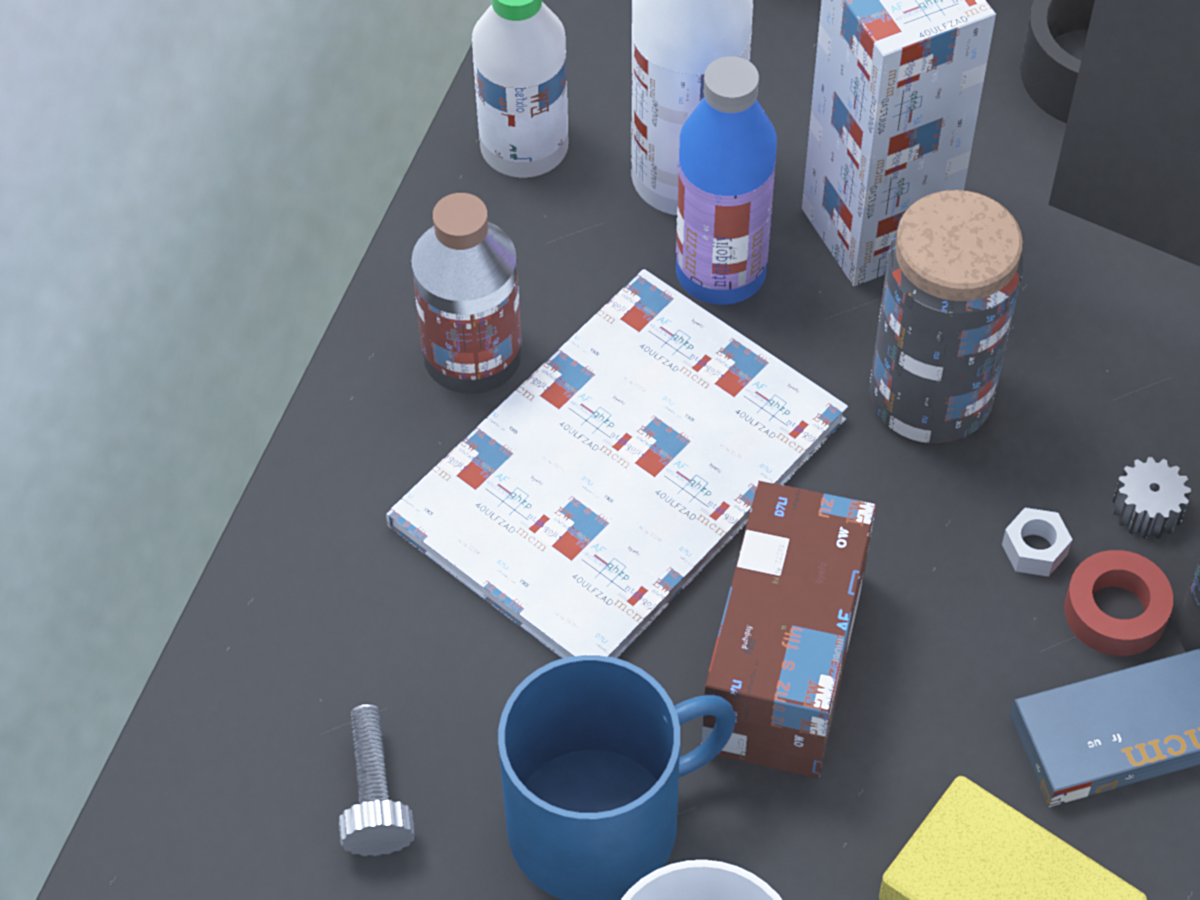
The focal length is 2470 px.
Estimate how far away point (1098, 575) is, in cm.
136.5
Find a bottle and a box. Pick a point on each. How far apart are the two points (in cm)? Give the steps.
Bottle: at (725, 187), depth ≈ 139.8 cm
Box: at (1113, 728), depth ≈ 131.1 cm
Offset across the image ≈ 35.9 cm
Depth offset = 139.8 − 131.1 = 8.7 cm
Total distance = √(offset across the image² + depth offset²) = √(35.9² + 8.7²) = 36.9 cm
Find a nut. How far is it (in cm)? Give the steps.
Pixel: (1042, 528)
Opposite edges: (1004, 537), (1069, 547)
Span in the image = √((1069 − 1004)² + (547 − 537)²) = 66 px
Real span ≈ 3.6 cm
Distance = focal length × real span ÷ span in the image = 2470 × 3.6 ÷ 66 = 134.7 cm
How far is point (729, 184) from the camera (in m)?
1.40
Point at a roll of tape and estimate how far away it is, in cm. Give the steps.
Pixel: (1126, 577)
Opposite edges: (1069, 586), (1167, 619)
Span in the image = √((1167 − 1069)² + (619 − 586)²) = 103 px
Real span ≈ 5.6 cm
Distance = focal length × real span ÷ span in the image = 2470 × 5.6 ÷ 103 = 134.3 cm
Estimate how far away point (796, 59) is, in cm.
159.8
